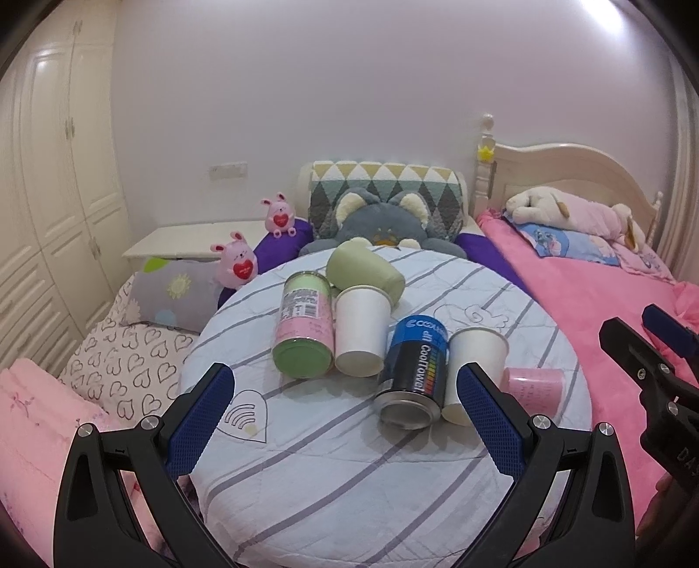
The range from the camera to point 379,514 is 0.155m.
In this image, the depth of the round table at 331,502 is roughly 0.165m.
From where the picture was taken, point 453,303 is about 0.385m away.
Taking depth into account, point 379,514 and the round table at 331,502 are 0.040m apart.
Point 411,254 has a depth from the camera of 0.515m.
From the lens, point 443,221 is about 1.011m away.
